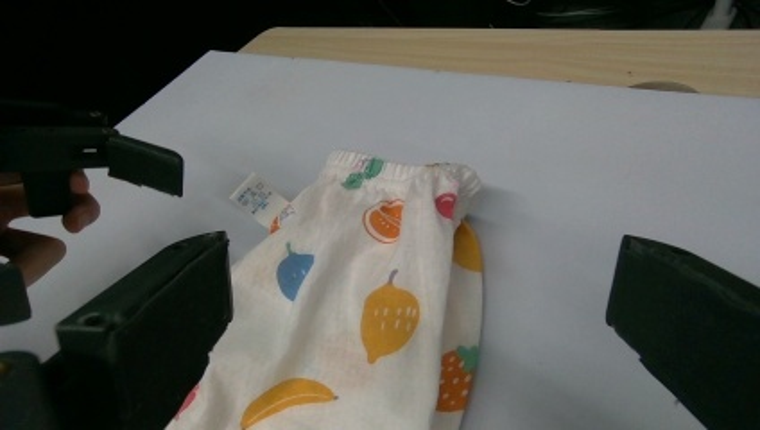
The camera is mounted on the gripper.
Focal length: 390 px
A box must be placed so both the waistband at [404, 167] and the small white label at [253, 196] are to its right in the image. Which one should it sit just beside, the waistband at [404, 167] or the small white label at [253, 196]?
The small white label
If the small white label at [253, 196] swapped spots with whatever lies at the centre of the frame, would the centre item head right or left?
Left
